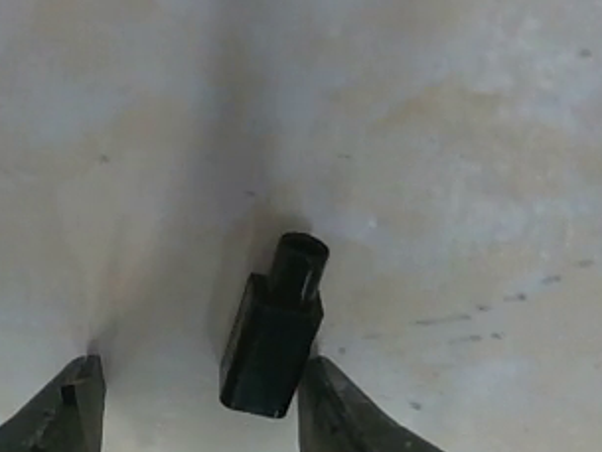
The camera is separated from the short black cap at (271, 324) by 0.137 meters.
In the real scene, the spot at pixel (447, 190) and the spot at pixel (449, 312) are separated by 0.025 meters, point to point.
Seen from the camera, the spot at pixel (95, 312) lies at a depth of 0.141 meters.
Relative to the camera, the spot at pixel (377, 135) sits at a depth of 0.131 meters.
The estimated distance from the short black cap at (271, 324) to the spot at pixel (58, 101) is 0.053 meters.
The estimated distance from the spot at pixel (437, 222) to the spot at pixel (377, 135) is 0.020 meters.
